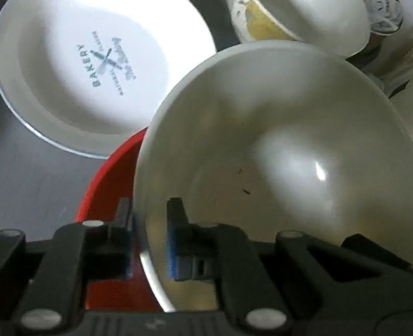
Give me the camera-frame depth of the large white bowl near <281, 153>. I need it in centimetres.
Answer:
22.5
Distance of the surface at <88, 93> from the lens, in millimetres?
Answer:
274
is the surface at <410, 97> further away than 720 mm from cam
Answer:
Nope.
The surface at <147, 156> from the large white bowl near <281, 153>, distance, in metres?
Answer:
0.105
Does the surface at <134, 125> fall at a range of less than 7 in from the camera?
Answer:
Nope.
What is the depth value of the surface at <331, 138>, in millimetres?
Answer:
214
